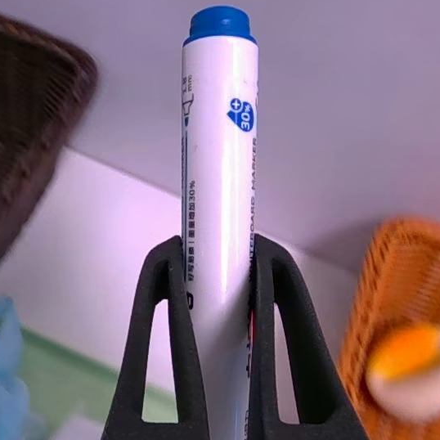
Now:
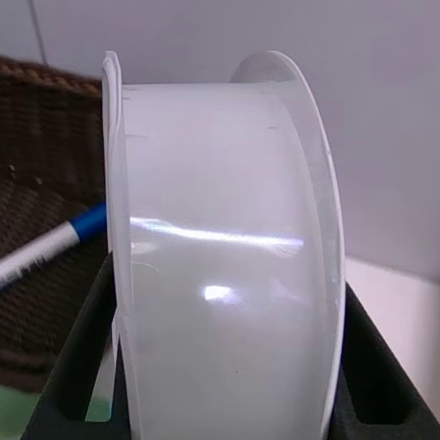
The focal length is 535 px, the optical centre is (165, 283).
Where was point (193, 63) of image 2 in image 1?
[102, 17]
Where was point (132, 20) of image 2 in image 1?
out of view
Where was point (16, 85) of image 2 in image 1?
out of view
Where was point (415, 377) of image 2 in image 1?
hidden
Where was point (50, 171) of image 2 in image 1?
out of view
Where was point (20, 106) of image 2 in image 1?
out of view
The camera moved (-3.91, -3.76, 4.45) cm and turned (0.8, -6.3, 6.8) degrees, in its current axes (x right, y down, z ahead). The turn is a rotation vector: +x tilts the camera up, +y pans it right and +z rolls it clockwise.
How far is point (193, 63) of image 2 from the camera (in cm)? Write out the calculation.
Same point in image 1: (102, 17)
Lens distortion: small
Without the rotation = (102, 17) rotated by (-0.8, 6.3, -6.8) degrees = (131, 35)
Shift in x = 131 - 193 = -62 px
Pixels from centre = 131 - 165 = -34 px
Depth = (focal length * move right - pixels from centre * move ahead) / shift = (535 * (-3.91) - (-34) * 4.45) / (-62) = (-2091.85 - (-151.3)) / (-62) = -1940.55 / (-62) = 31.3 cm
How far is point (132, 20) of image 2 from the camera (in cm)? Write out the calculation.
Same point in image 1: out of view, so can't triangulate
Depth by eye ~ 30.4 cm
